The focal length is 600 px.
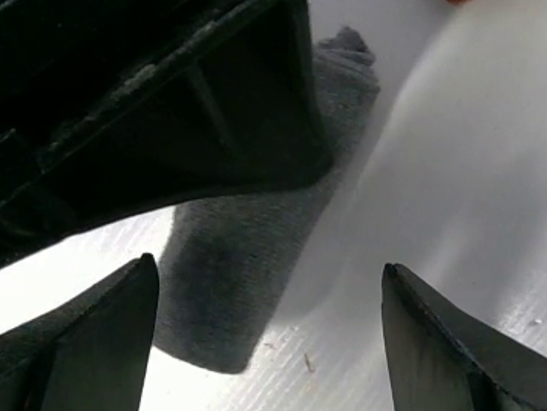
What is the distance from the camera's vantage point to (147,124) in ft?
0.394

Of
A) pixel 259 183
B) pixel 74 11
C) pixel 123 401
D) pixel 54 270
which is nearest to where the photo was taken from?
pixel 74 11

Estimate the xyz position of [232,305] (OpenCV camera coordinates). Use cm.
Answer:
(-1.1, 2.8, 16.7)

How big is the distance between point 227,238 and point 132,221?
6.3 cm

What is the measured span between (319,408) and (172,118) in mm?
123

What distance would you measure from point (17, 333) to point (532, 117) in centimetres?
15.0

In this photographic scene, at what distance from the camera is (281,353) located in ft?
0.671

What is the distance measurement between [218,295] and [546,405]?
0.110 meters

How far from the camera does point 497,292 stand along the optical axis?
184 millimetres

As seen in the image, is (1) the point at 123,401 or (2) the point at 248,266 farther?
(2) the point at 248,266

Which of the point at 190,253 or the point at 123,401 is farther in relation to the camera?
the point at 190,253

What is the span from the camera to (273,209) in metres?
0.166

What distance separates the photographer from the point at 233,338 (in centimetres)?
16.9

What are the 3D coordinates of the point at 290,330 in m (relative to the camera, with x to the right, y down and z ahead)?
(0.006, 0.042, 0.203)

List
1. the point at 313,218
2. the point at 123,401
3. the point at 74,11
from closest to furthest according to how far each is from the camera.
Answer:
1. the point at 74,11
2. the point at 123,401
3. the point at 313,218

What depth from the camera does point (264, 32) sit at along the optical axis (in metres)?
0.117

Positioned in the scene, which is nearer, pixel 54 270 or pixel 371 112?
pixel 371 112

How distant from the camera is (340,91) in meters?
0.166

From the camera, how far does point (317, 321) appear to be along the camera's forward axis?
0.656 feet

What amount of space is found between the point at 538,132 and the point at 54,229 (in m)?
0.138

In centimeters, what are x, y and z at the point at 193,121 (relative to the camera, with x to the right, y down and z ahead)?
(-1.7, -1.7, 12.6)

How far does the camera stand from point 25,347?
0.299 ft

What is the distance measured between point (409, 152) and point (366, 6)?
4.8 centimetres
